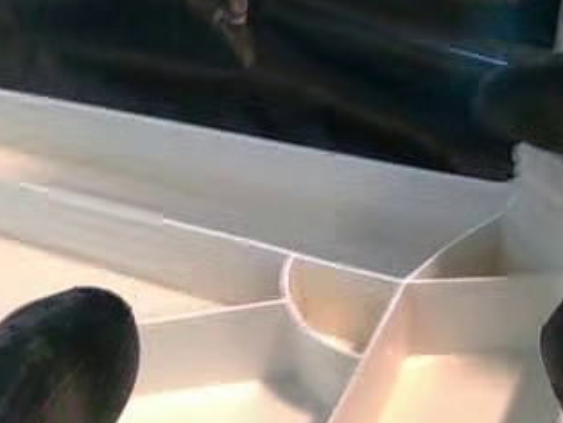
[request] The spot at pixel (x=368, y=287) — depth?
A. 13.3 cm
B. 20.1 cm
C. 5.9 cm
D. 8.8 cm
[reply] B. 20.1 cm
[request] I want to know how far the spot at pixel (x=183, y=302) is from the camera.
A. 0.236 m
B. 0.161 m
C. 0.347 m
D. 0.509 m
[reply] A. 0.236 m
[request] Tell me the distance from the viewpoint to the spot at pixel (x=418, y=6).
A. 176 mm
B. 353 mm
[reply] B. 353 mm
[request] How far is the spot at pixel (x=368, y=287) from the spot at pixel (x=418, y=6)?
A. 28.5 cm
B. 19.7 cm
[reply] B. 19.7 cm
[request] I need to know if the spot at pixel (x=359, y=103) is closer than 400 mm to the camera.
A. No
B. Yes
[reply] B. Yes
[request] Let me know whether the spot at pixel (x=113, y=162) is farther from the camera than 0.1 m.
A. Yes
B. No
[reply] A. Yes
